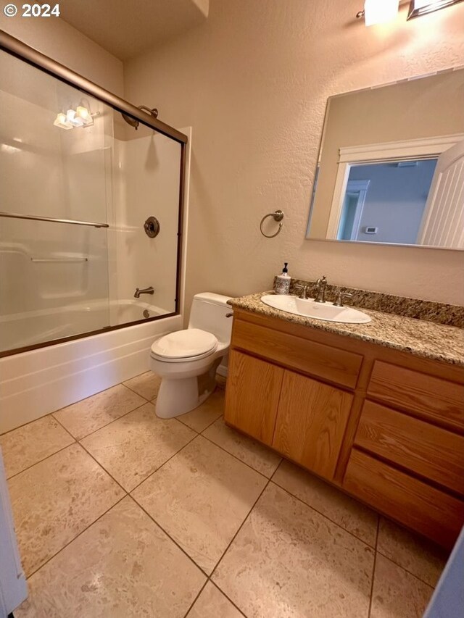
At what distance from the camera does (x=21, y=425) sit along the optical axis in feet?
4.32

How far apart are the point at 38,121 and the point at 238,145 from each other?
1.43 m

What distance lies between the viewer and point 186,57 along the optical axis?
172cm

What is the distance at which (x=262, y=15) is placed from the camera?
4.65 ft

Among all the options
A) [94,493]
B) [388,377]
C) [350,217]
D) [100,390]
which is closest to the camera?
[388,377]

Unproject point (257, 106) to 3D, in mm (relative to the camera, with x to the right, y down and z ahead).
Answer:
(154, -1249, 1506)

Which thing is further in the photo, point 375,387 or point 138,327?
point 138,327

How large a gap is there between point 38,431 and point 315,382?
1.45 metres

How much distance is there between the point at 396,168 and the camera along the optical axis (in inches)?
46.1

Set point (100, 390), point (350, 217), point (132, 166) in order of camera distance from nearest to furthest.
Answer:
1. point (350, 217)
2. point (100, 390)
3. point (132, 166)

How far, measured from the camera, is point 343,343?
93 cm

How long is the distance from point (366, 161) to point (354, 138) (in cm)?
14

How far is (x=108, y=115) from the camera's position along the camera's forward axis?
186cm

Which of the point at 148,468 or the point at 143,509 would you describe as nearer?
the point at 143,509

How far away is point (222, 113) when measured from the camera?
1.64 m

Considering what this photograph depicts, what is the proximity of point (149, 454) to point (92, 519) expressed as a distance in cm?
33

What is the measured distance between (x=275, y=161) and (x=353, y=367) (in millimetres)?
1268

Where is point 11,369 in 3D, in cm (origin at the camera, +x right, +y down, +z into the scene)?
(-112, 31, 123)

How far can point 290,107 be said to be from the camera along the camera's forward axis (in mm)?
1398

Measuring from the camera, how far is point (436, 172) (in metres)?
1.10

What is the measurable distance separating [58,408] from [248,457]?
1.14 meters

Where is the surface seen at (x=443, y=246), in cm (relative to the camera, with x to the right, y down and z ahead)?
(97, -29, 112)

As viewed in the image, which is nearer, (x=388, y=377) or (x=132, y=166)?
(x=388, y=377)
